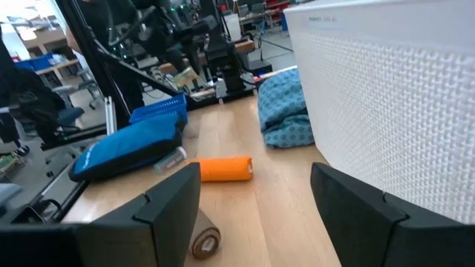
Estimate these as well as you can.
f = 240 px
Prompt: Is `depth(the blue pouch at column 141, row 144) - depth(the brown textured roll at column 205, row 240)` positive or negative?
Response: positive

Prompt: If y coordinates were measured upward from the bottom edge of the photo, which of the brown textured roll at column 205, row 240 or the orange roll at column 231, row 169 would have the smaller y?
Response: the brown textured roll

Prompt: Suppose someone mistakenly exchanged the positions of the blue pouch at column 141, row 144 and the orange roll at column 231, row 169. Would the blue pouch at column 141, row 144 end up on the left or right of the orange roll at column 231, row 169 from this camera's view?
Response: right

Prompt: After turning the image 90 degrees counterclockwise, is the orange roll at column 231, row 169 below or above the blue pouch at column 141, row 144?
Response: above

